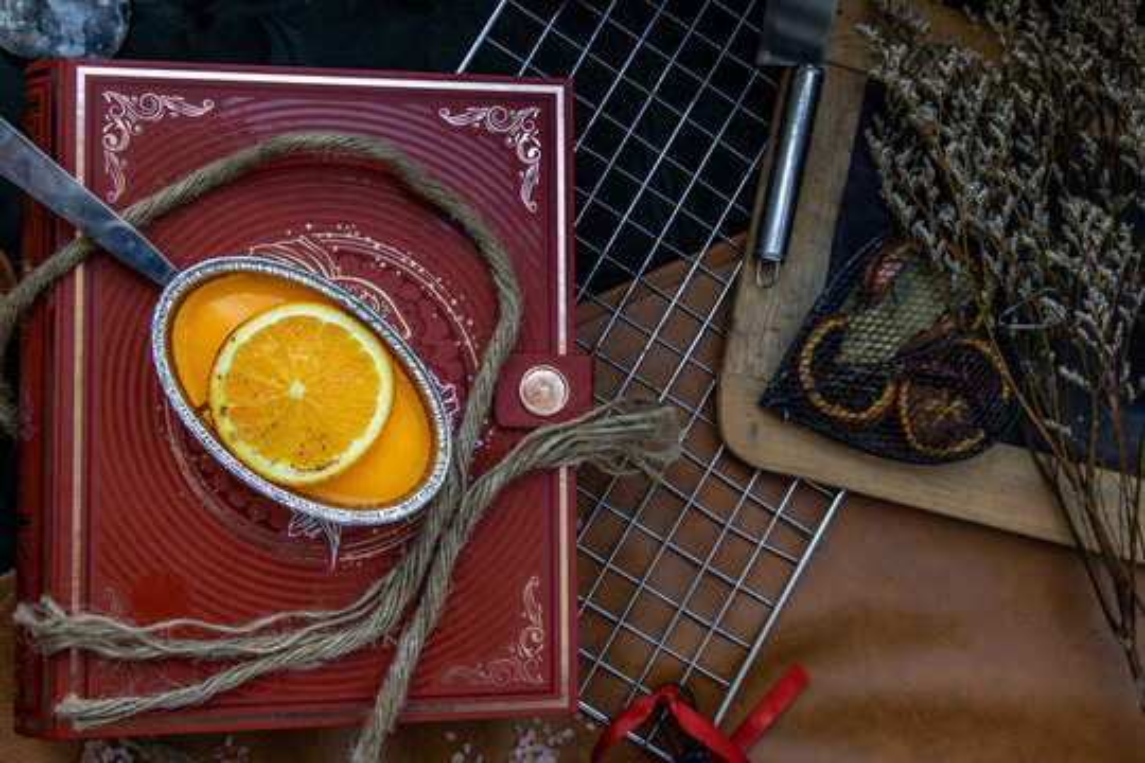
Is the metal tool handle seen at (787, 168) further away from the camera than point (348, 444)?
yes
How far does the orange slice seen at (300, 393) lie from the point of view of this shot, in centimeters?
Depth: 51.9 cm.
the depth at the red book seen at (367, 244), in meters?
Depth: 0.573 m.
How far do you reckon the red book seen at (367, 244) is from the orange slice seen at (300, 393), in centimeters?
Roughly 8.0 cm.
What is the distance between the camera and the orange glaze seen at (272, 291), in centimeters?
That's 54.7 cm.
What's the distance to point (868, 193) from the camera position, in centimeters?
64.7 cm from the camera.
